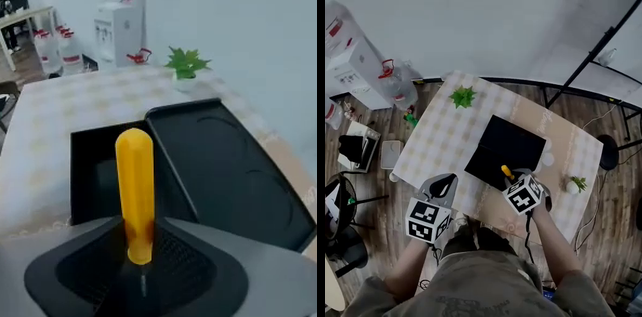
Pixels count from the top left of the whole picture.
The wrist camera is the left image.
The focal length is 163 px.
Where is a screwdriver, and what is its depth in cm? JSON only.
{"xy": [135, 189], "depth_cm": 9.7}
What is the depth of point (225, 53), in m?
0.82
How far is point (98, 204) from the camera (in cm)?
21.6
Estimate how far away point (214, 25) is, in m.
0.77
